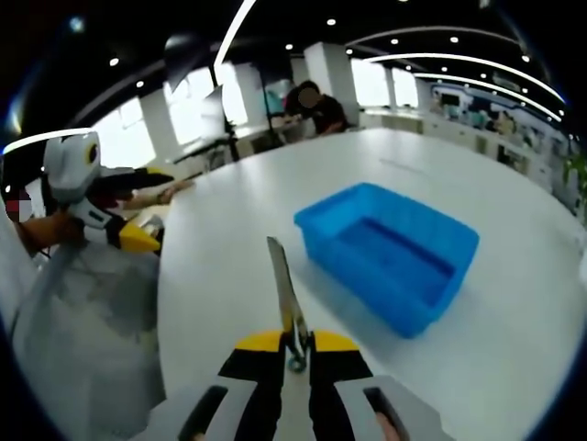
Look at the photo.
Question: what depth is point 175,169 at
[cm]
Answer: about 343.2 centimeters

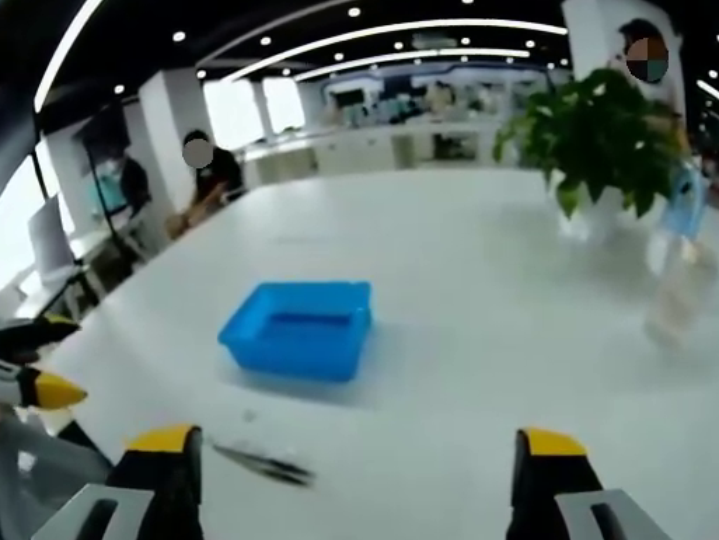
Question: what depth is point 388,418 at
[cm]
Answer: about 26.3 centimeters

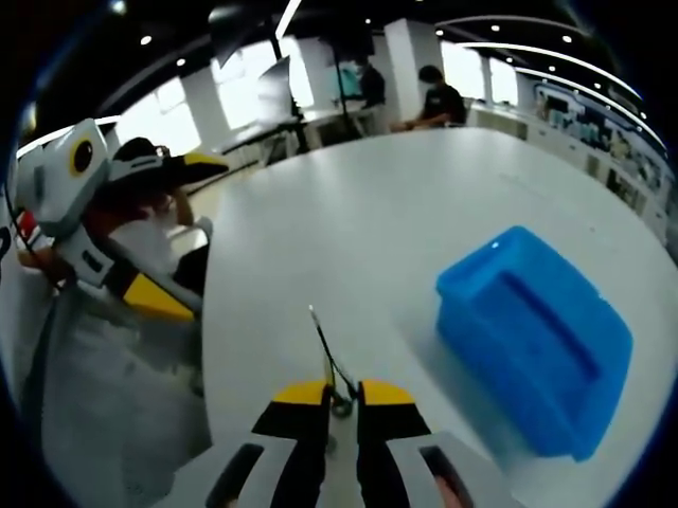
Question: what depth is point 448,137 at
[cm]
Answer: about 59.9 centimeters

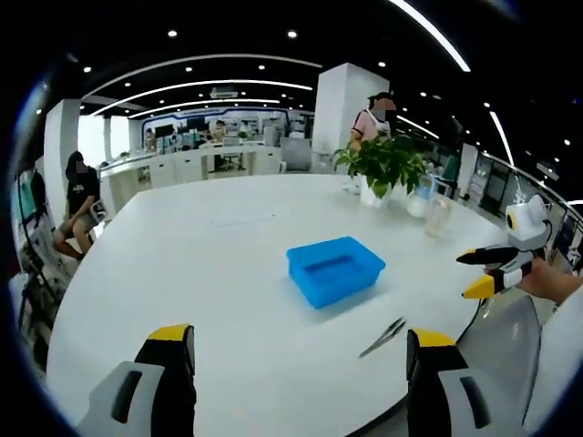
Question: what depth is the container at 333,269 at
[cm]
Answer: about 41.4 centimeters

